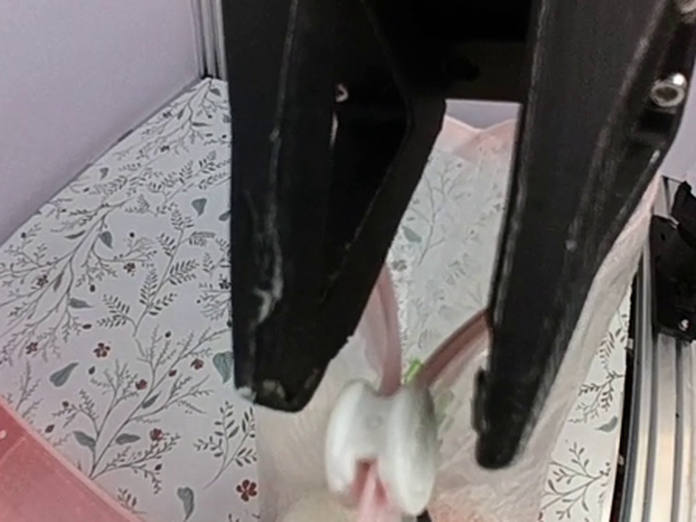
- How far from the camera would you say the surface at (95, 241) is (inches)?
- 22.4 in.
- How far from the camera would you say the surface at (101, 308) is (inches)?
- 19.9 in.
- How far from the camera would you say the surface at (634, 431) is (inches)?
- 16.5 in.
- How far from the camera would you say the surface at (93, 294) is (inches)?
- 20.4 in.
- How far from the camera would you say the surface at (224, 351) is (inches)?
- 18.8 in.
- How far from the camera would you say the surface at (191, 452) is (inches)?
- 16.0 in.
